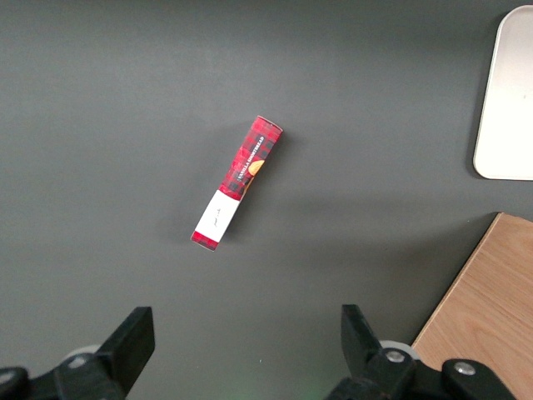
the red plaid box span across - 4 centimeters
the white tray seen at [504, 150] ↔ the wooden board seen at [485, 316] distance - 28 centimeters
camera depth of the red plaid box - 46 centimeters
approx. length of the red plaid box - 22 centimeters
